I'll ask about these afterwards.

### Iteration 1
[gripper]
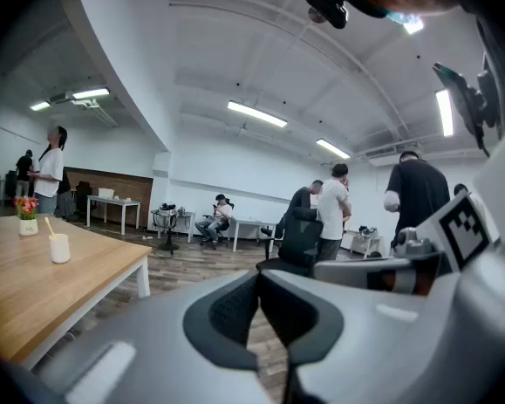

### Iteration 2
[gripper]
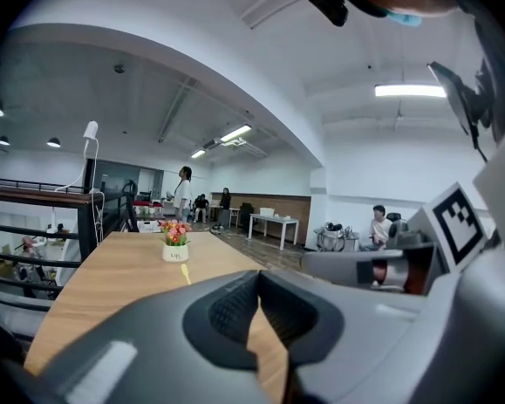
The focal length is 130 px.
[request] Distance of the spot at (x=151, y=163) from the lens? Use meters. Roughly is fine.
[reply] The camera is 4.2 m from the spot at (x=151, y=163).
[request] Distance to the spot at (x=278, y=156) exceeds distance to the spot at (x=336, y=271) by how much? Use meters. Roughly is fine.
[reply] 3.8 m farther.
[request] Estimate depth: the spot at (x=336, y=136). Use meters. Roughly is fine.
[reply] The camera is 2.7 m from the spot at (x=336, y=136).
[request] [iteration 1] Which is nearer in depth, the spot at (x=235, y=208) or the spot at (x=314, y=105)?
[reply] I'd say the spot at (x=314, y=105).
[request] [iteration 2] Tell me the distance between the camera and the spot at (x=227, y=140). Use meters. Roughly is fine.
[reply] Approximately 3.4 m.
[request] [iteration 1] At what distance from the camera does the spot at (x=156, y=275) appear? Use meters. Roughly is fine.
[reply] Approximately 1.3 m.
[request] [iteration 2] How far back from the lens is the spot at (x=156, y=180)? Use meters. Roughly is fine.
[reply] That's 4.6 m.
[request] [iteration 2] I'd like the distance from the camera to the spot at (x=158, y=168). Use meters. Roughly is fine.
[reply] Roughly 4.5 m.
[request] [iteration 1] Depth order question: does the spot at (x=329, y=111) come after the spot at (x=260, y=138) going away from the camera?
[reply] no
